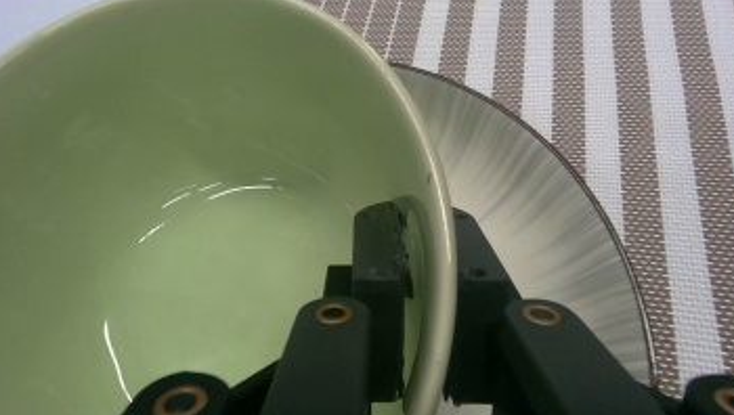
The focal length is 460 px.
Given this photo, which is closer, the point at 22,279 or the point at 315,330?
the point at 315,330

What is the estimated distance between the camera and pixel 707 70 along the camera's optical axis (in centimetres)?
16.8

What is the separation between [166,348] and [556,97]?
0.525ft

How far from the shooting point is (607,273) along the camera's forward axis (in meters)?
0.111

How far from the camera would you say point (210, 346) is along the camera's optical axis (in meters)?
0.131

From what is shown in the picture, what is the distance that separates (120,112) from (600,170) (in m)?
0.151

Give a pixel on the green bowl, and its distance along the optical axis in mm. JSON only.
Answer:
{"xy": [168, 206], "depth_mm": 152}

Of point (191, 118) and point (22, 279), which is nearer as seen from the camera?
point (22, 279)

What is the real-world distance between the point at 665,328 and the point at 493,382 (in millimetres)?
87

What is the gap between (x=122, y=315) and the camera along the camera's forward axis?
132mm

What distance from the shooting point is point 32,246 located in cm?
11.1

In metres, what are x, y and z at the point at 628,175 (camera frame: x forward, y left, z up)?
(0.154, -0.089, 0.011)

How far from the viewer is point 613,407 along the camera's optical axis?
50 millimetres

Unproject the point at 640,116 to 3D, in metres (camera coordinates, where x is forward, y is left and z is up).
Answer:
(0.164, -0.099, 0.033)

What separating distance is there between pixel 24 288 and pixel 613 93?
195 millimetres

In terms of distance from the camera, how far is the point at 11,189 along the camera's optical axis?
105 mm

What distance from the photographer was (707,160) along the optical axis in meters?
0.151

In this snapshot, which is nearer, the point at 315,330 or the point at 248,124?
the point at 315,330
